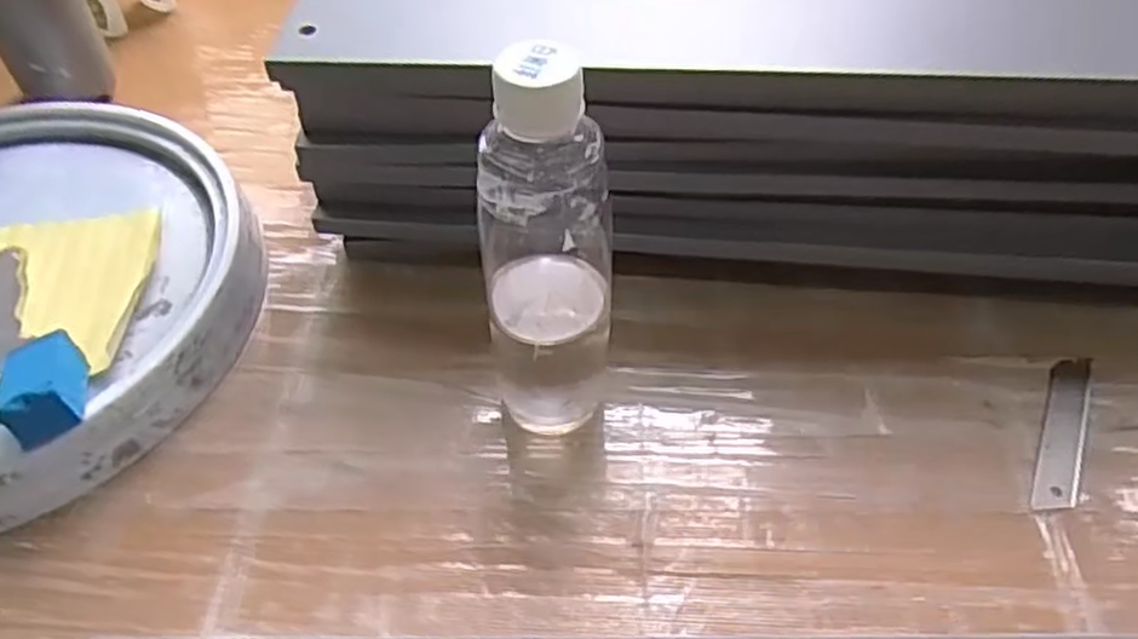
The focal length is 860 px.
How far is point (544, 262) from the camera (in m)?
0.339
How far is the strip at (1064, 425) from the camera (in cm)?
41.8
